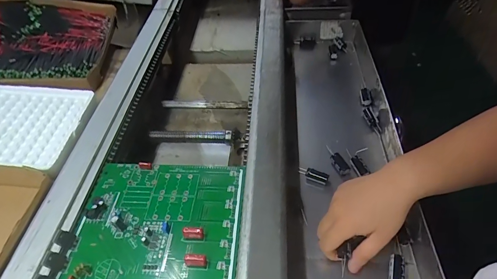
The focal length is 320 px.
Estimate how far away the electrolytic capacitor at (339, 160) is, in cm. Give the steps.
Edge pixels: (326, 145), (348, 173)
Physical span ≈ 5.2 cm
Span in pixels = √((348 - 326)² + (173 - 145)²) = 36 px
Depth = focal length · physical span / span in pixels = 320 · 5.2 / 36 = 46.2 cm
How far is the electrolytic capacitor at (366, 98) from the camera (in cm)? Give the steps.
Edge pixels: (363, 87), (367, 106)
Physical span ≈ 3.2 cm
Span in pixels = √((367 - 363)² + (106 - 87)²) = 19 px
Depth = focal length · physical span / span in pixels = 320 · 3.2 / 19 = 53.9 cm
